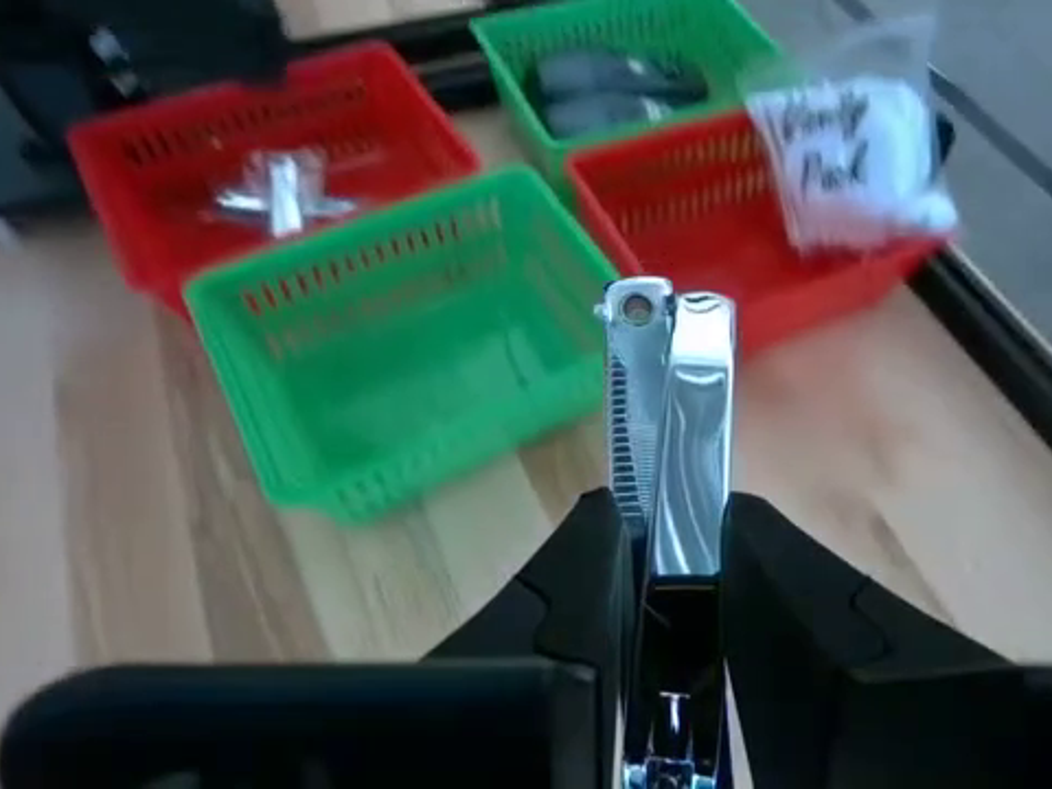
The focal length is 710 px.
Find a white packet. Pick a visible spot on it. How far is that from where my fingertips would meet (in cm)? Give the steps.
Where the fingertips would meet: at (674, 519), depth ≈ 10.9 cm
White packet: at (838, 106), depth ≈ 31.4 cm
Ahead = object depth − fingertip depth = 31.4 − 10.9 = 20.5 cm
Right of the fingertips ≈ 9.3 cm
Down from the fingertips ≈ -14.8 cm
Distance = √(ahead² + right² + down²) = √(20.5² + 9.3² + (-14.8)²) = 26.9 cm
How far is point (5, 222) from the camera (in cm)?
34.4
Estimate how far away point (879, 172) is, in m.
0.311
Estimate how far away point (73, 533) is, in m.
0.275
